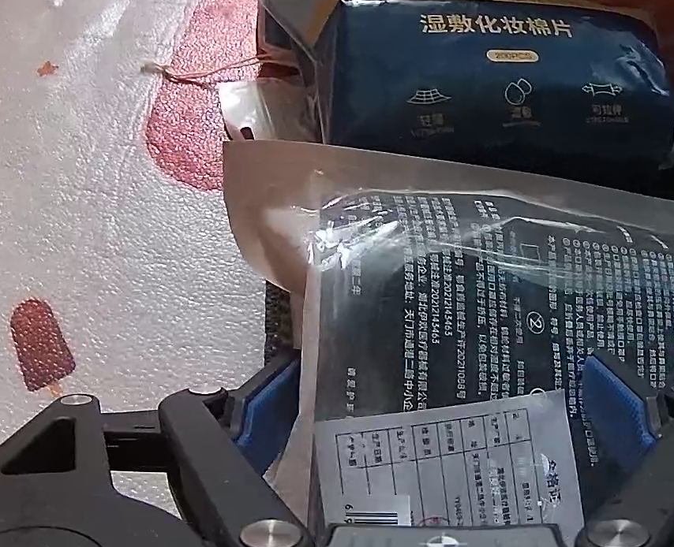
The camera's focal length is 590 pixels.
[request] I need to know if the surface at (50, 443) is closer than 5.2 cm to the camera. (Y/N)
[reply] N
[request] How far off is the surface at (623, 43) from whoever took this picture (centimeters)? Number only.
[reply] 19.3
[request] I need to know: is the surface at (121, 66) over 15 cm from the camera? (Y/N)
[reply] Y
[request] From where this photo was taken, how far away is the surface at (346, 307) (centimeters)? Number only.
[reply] 14.2
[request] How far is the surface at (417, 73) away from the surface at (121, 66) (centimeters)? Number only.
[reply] 18.0
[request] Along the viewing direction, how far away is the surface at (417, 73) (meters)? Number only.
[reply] 0.182
